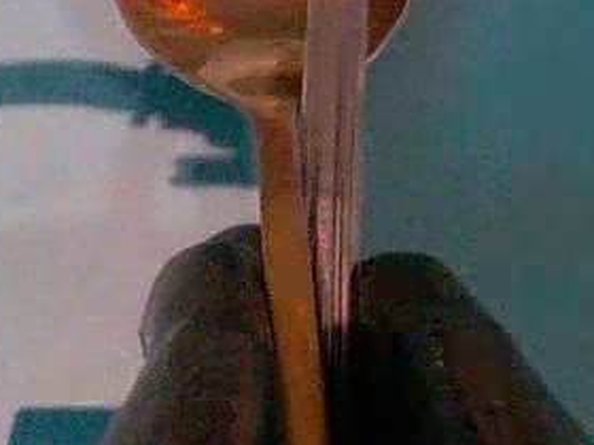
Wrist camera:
In this image, the depth of the spot at pixel x=552, y=285 is roughly 105 mm.
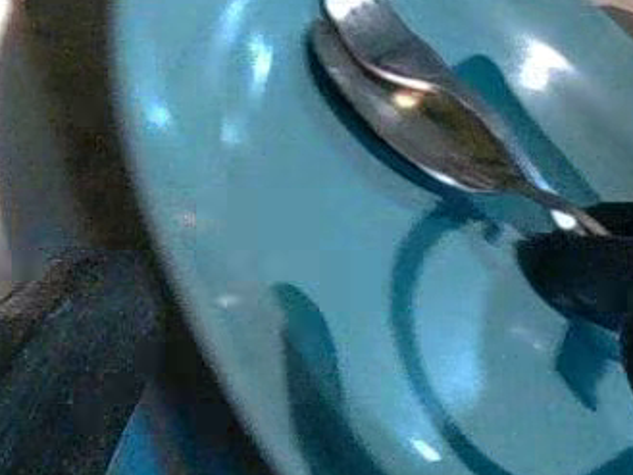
In this image, the depth of the spot at pixel x=233, y=58 is roughly 167 mm.
